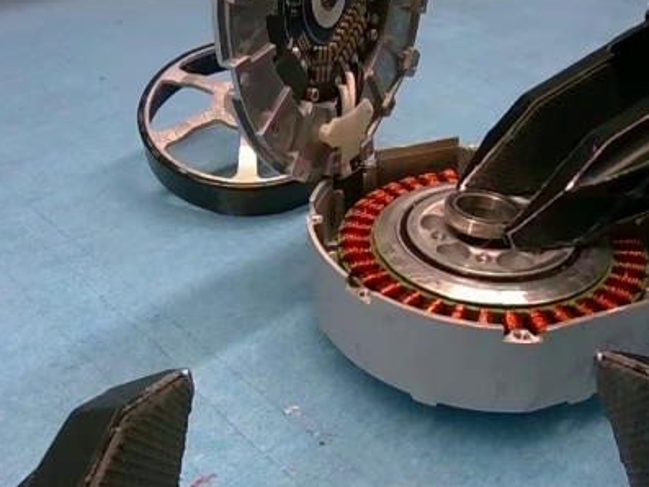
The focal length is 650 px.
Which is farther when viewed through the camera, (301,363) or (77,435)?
(301,363)

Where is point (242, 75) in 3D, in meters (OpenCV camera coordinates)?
(-0.017, -0.035, 0.137)

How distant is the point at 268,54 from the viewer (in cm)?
14.4

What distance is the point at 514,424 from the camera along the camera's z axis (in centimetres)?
14.8

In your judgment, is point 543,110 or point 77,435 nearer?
point 77,435

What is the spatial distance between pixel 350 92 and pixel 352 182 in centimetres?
2.5

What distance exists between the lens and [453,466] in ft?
0.455

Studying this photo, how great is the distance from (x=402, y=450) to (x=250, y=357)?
49 millimetres

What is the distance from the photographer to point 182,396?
0.312 ft

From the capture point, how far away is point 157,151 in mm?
229

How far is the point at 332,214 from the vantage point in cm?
18.1

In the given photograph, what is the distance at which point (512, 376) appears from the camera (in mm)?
130

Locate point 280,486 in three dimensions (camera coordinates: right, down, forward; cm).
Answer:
(-0.9, 5.2, 13.5)

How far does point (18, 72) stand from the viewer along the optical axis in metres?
0.357

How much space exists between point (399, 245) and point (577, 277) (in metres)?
0.043

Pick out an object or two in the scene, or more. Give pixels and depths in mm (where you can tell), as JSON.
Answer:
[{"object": "spoked rotor", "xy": [201, 144]}, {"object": "motor housing", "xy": [496, 283], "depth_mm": 146}]

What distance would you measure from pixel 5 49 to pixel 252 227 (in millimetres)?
254

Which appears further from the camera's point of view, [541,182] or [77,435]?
[541,182]
